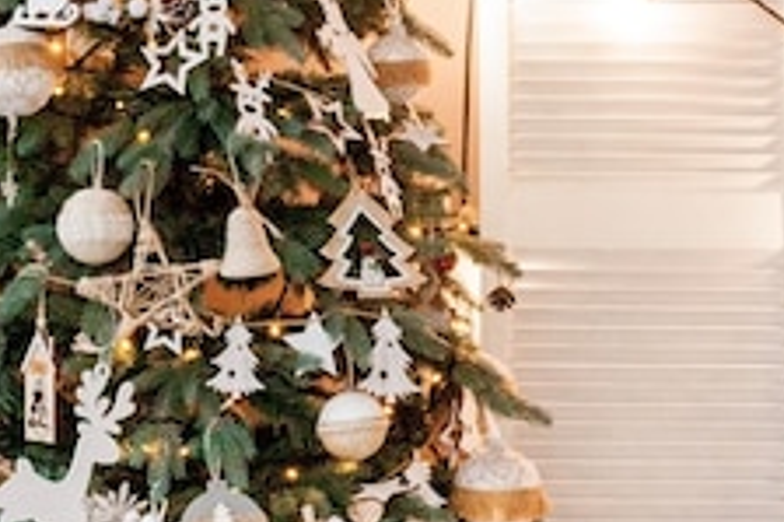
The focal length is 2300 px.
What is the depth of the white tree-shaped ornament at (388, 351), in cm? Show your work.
Endpoints: (389, 312), (374, 397)
Actual span: about 11.1 cm
Apparent span = sqrt((389 - 374)^2 + (397 - 312)^2) = 86 px
Distance from the camera = focal length * actual span / apparent span = 2300 * 11.1 / 86 = 296.9 cm
